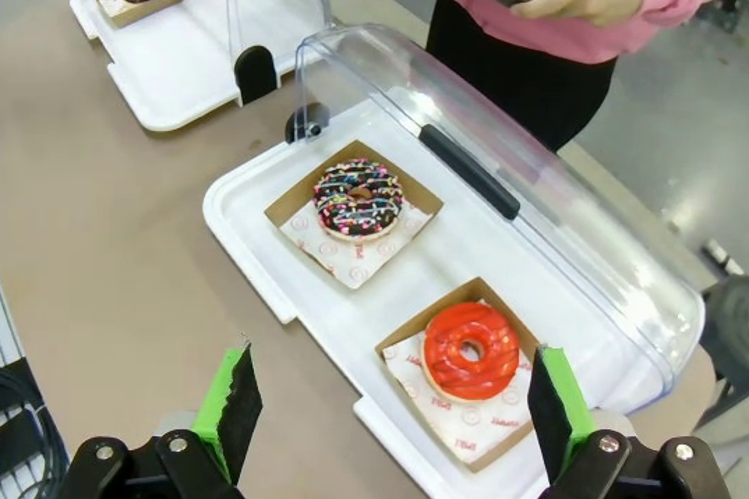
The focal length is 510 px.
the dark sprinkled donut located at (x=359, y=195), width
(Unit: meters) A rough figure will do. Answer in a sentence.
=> The dark sprinkled donut located at (x=359, y=195) measures 0.09 metres across.
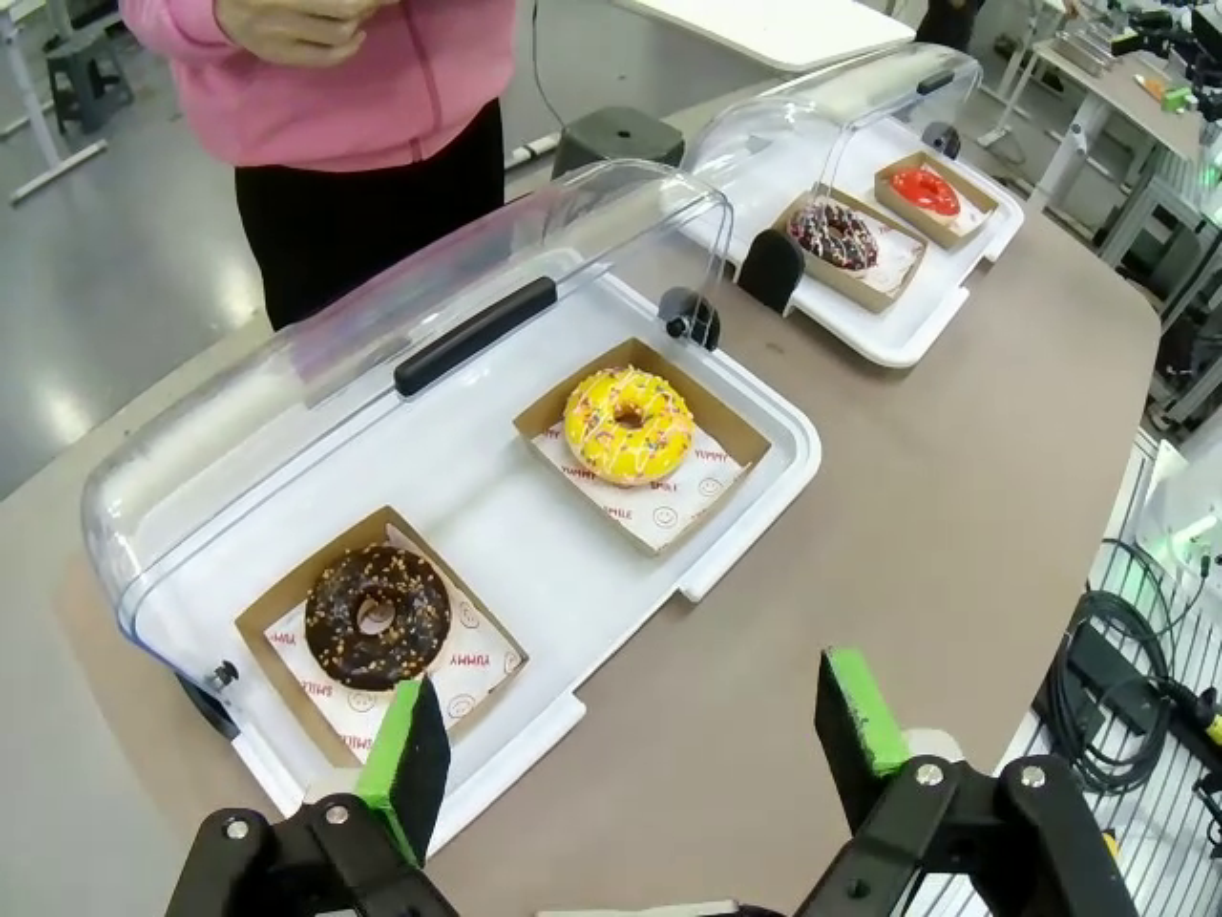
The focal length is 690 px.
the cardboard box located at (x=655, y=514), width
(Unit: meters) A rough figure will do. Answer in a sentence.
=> The cardboard box located at (x=655, y=514) measures 0.14 metres across.
